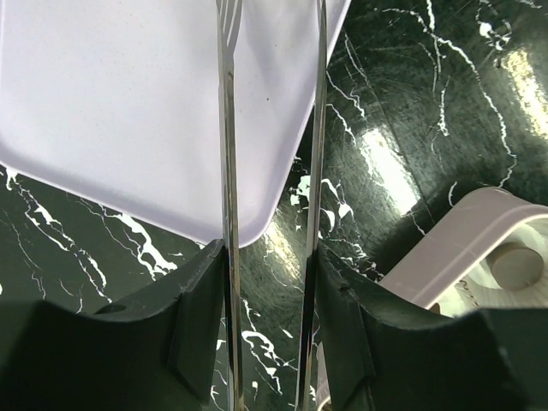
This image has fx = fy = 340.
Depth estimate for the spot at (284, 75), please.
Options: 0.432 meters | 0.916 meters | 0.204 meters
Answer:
0.204 meters
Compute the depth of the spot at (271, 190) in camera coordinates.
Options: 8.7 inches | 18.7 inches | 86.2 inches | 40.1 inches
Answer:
8.7 inches
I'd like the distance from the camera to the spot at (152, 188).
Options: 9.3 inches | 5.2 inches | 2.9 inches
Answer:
9.3 inches
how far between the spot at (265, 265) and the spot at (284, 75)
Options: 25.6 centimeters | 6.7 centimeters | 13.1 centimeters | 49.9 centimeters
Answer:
13.1 centimeters
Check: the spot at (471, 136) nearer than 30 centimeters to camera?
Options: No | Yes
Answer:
Yes
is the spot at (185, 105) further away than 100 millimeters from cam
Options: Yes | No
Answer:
Yes
